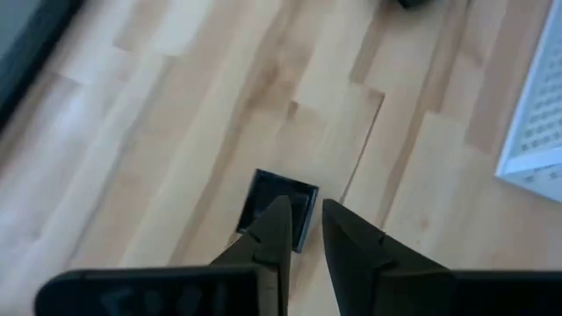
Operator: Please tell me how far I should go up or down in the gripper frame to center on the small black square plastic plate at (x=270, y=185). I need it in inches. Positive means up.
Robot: -2.3
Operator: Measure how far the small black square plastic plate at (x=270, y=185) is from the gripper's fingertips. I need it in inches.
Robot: 6.4
